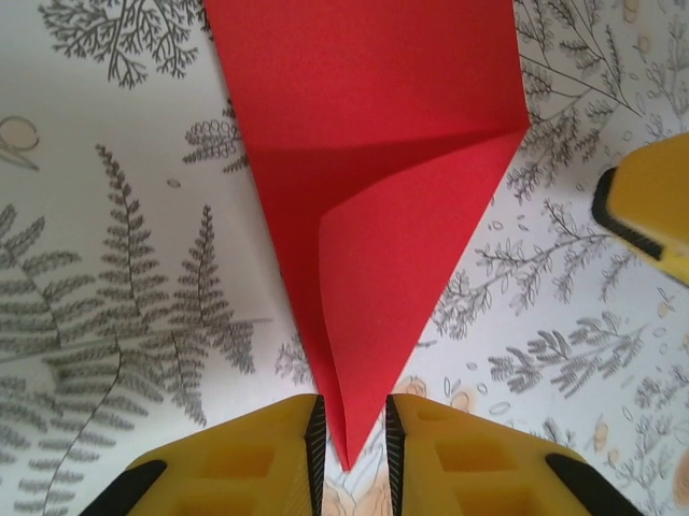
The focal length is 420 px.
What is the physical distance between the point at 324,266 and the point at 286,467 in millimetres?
70

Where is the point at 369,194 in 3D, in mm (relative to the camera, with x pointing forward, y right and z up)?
(133, 7, 20)

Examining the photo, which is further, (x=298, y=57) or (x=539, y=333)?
(x=539, y=333)

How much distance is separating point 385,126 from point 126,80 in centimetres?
7.3

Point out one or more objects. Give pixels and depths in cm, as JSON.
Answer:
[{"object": "flat floral worktop", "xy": [108, 323], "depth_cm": 10.5}]

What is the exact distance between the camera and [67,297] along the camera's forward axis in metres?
0.101

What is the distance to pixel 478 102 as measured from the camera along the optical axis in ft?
0.488

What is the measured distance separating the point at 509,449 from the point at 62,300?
10.3cm

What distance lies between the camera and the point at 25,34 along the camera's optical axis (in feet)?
0.301

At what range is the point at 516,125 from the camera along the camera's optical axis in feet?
0.519

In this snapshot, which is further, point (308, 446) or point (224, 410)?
point (224, 410)

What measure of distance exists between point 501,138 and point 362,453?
124mm

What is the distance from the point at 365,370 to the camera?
14.0 cm

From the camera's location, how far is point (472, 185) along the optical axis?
0.152 metres

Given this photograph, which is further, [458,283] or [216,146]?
[458,283]

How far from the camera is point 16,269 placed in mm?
96

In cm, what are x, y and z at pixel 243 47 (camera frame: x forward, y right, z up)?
(11.2, -2.8, 5.7)

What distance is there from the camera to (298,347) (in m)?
0.130
